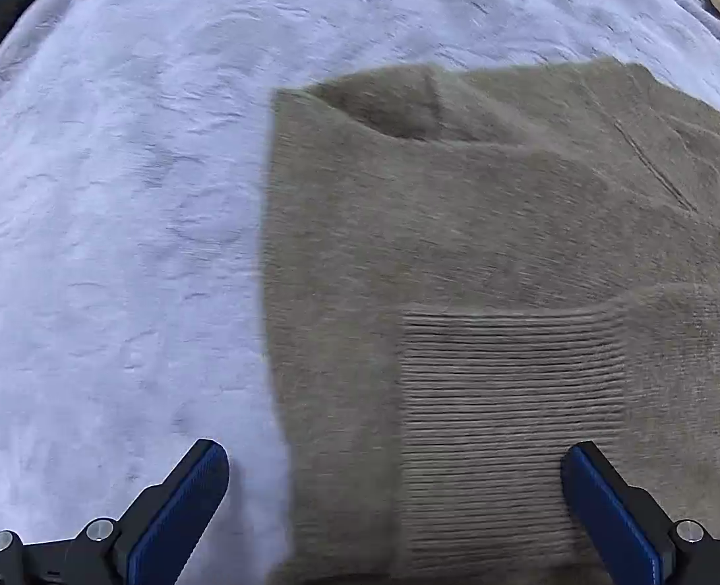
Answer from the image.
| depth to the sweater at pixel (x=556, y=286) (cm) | 12 |
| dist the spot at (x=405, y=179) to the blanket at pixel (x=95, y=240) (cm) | 13 |
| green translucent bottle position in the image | No green translucent bottle visible |
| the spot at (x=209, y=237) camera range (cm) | 14 |
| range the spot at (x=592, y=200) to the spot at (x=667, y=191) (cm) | 4 |
